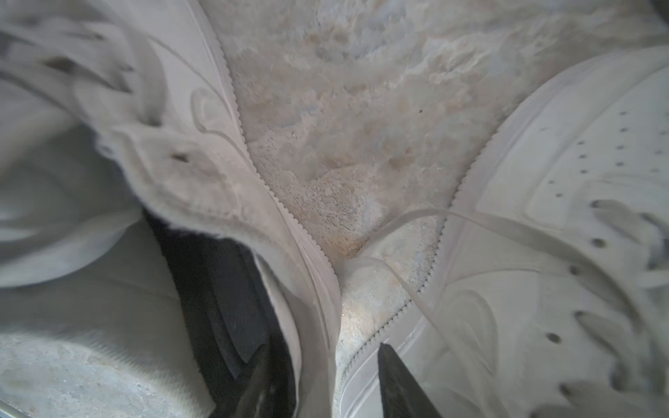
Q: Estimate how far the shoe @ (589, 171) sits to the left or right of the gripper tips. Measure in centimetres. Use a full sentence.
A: The off-center distance of the shoe @ (589, 171) from the gripper centerline is 10.9 centimetres to the right.
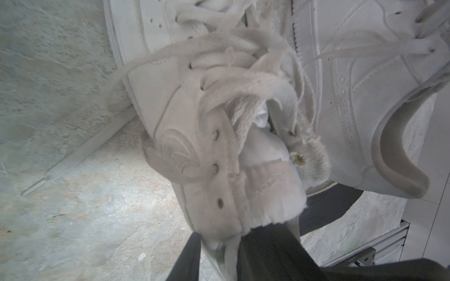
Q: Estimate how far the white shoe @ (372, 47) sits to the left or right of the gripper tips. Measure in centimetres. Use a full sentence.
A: The off-center distance of the white shoe @ (372, 47) from the gripper centerline is 12.2 centimetres to the right.
